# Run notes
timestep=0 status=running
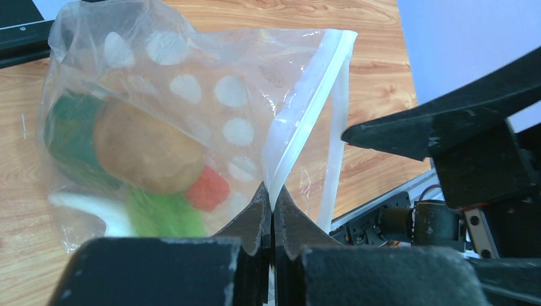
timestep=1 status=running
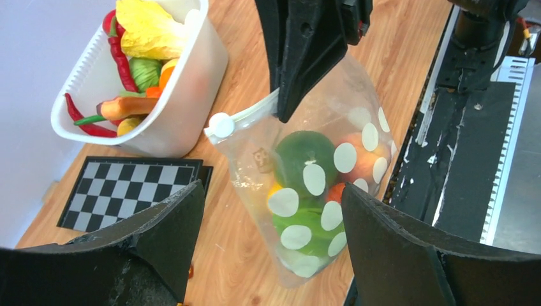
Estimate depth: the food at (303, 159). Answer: 248 millimeters
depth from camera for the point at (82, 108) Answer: 556 millimeters
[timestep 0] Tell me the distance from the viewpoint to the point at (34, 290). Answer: 242 millimeters
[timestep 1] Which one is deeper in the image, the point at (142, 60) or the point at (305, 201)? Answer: the point at (142, 60)
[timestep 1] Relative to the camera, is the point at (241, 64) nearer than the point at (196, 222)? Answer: no
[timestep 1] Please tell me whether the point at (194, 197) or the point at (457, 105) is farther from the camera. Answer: the point at (457, 105)
